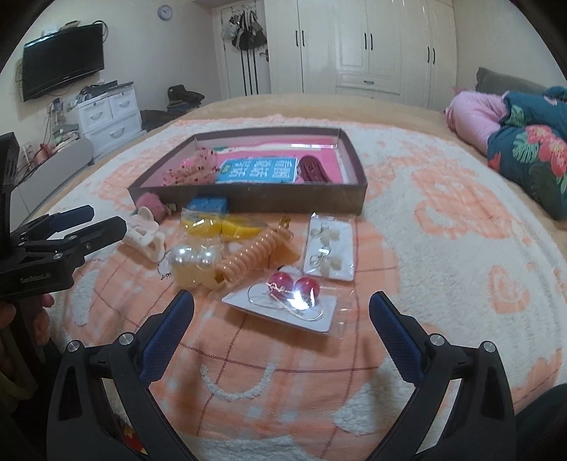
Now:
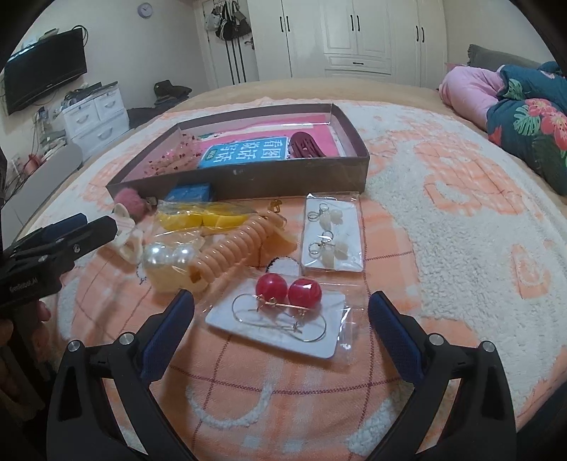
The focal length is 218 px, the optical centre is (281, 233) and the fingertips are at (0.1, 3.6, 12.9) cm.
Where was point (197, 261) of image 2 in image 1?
[222, 266]
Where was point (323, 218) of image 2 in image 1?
[323, 235]
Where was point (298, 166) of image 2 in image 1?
[305, 189]
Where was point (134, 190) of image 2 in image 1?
[156, 196]
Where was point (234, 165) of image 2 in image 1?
[248, 182]
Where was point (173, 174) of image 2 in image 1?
[193, 185]
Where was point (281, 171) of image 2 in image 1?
[290, 192]
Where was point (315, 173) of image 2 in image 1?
[320, 195]
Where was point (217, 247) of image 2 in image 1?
[238, 255]
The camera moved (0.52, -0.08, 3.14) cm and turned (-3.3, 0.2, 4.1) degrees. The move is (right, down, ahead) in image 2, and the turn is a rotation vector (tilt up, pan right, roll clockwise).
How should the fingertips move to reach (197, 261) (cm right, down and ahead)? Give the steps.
Same point in image 1: (222, 266)
Lens distortion: too large to triangulate
Estimated depth ≈ 11.6 cm
Right of the camera ≈ -4.7 cm
Down from the camera ≈ 1.6 cm
Offset = (right, down, depth) - fingertips = (-4.7, 1.6, 11.6) - (0.1, 3.6, 12.9) = (-4.8, -2.0, -1.3) cm
Would the fingertips close on that exact spot? no
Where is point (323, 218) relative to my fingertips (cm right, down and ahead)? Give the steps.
Same point in image 1: (323, 235)
Lens distortion: small
Corrected for the turn = (323, 235) rotated by (3.3, -0.2, -4.1) degrees = (322, 219)
Shift in x = 322 - 323 = -1 px, too small to triangulate
Estimated depth ≈ 15.5 cm
Right of the camera = (x - centre x) * depth / focal length = (323 - 281) * 15.5 / 218 = 3.0 cm
Down from the camera = (y - centre y) * depth / focal length = (218 - 233) * 15.5 / 218 = -1.1 cm
Offset = (right, down, depth) - fingertips = (3.0, -1.1, 15.5) - (0.1, 3.6, 12.9) = (2.9, -4.7, 2.6) cm
Would the fingertips close on that exact spot? no
